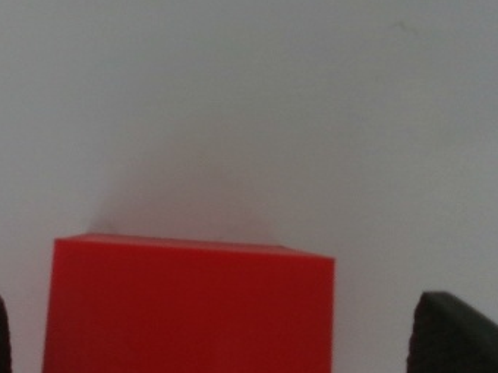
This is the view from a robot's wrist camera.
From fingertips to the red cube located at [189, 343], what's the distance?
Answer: ~0.2 inches.
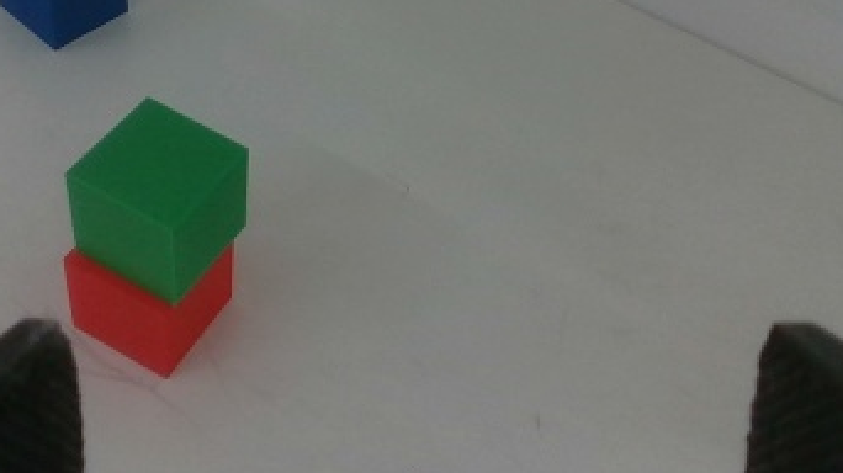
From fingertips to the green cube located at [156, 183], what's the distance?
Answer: ~12.6 inches.
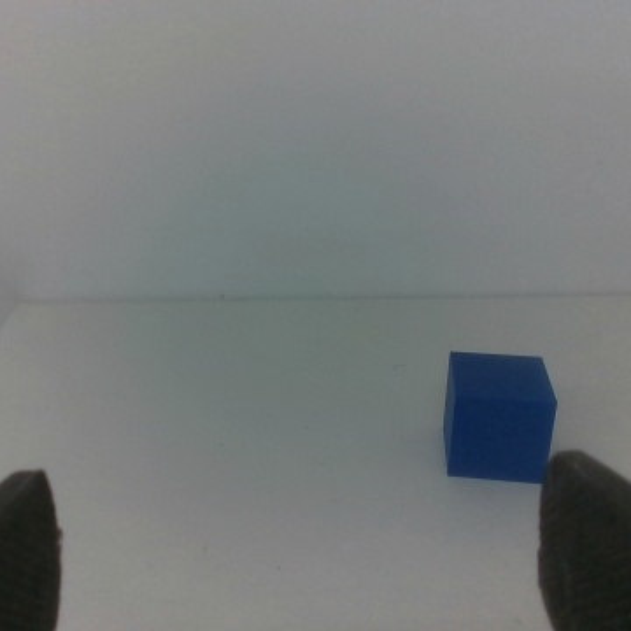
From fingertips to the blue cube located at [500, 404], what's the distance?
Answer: ~12.1 inches.
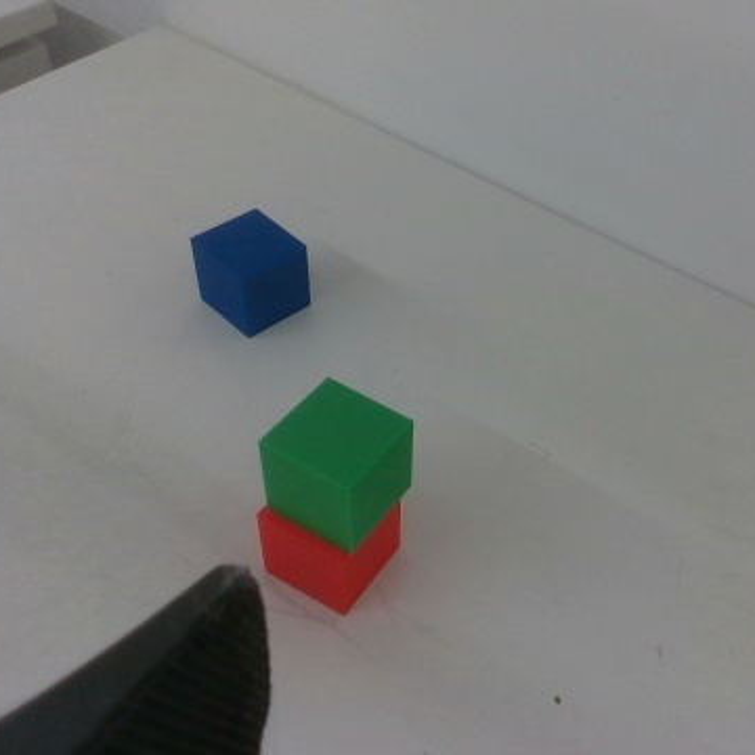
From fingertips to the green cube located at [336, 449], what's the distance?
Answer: ~12.6 inches.
